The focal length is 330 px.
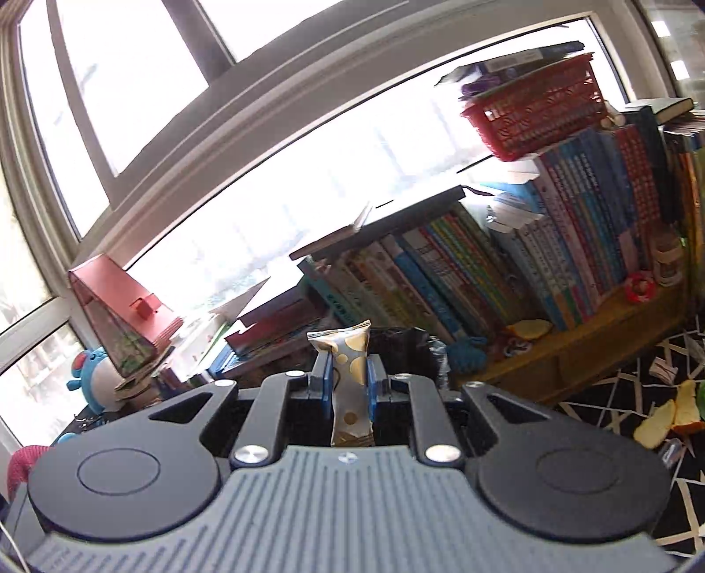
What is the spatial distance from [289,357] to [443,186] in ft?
0.945

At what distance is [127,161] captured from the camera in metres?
0.487

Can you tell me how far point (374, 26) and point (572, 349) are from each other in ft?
1.637

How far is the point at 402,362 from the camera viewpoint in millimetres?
278

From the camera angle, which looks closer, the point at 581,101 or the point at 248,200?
the point at 581,101

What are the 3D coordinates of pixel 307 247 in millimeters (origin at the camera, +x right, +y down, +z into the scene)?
(-49, -43, 377)

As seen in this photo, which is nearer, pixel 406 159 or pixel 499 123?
pixel 499 123

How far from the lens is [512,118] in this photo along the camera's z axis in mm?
310

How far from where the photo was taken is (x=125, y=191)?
0.487m

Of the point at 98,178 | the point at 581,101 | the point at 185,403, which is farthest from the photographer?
the point at 98,178

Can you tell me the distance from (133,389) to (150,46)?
654 mm

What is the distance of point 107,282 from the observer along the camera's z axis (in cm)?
48.5

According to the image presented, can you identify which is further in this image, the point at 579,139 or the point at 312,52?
the point at 312,52

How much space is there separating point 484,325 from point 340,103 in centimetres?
36.8

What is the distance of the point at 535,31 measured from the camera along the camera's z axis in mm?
345

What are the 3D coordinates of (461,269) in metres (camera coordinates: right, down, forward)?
(0.138, -0.020, 0.390)

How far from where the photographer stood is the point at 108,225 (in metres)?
0.525

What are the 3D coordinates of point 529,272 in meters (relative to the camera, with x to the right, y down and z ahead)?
(0.206, -0.014, 0.338)

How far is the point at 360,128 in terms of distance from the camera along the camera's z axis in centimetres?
53.0

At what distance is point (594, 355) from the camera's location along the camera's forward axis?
33.8 cm

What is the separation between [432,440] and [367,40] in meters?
0.482

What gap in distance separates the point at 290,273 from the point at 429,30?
418mm

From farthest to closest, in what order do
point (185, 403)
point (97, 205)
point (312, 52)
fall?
1. point (97, 205)
2. point (312, 52)
3. point (185, 403)
